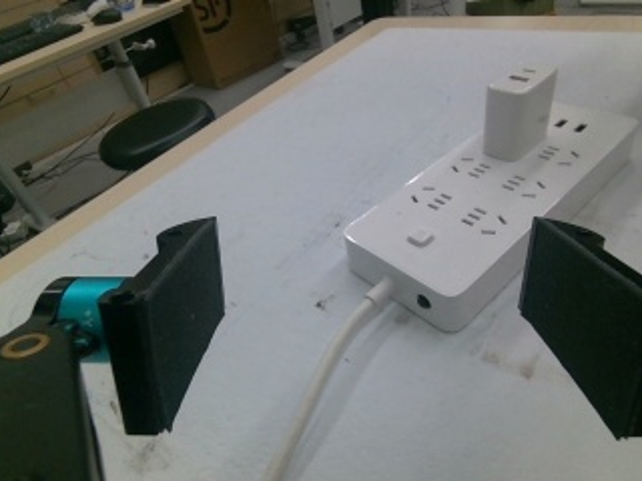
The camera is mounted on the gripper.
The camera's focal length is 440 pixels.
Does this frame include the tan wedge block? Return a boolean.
False

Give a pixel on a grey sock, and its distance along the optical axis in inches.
Grey sock not found

Report the depth value at the strip located at <494, 207>.
About 10.1 inches

Judge whether the point at <626, 377> lies more than 1 inch away from the camera. Return a boolean.
True

Tell me how far into the scene the point at <374, 249> sits, measured from the camera.
About 9.8 inches

